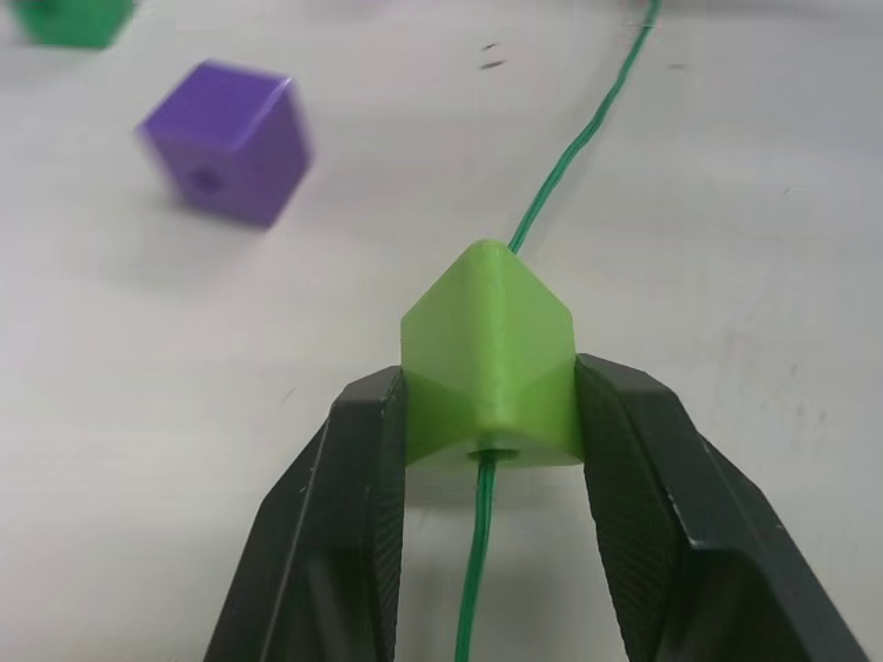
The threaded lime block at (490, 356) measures 3.1 centimeters across.
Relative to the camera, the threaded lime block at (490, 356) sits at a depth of 7.9 centimeters.
